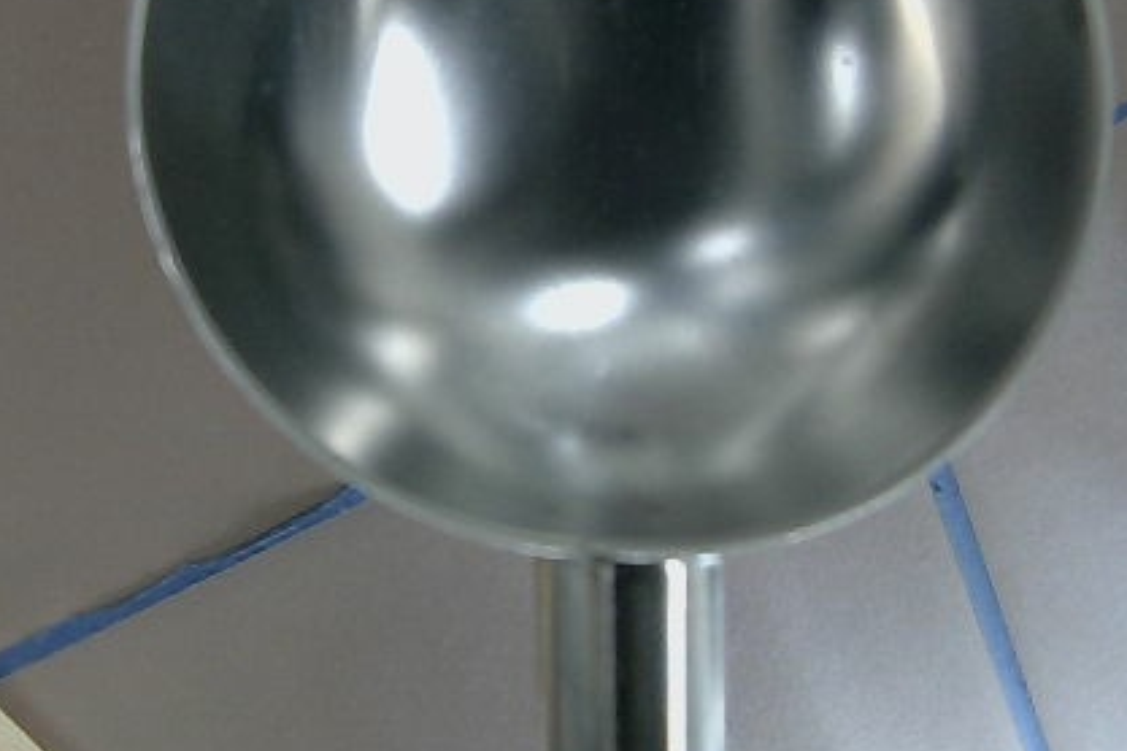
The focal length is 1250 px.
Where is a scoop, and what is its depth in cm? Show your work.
Position in the image: (620, 98)
Endpoints: (149, 218), (1082, 218)
Size in the image = 1082 - 149 = 933 px
Actual size: about 10.2 cm
Depth = focal length * actual size / size in the image = 1250 * 10.2 / 933 = 13.7 cm
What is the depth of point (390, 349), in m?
0.131
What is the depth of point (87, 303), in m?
0.384
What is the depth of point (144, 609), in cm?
42.6
